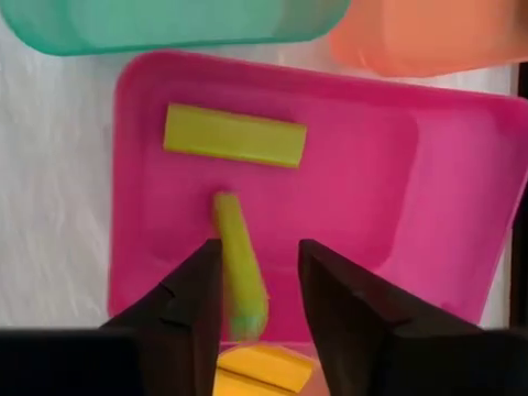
**To get to the teal bin at column 63, row 26, must the pink bin at column 403, row 190 move right or left in the picture?**
left

**is the orange bin at column 397, row 37 right of the gripper?**
yes

**Which vertical direction in the image is the orange bin at column 397, row 37 from the pink bin at column 403, row 190? Answer up or down.**
up

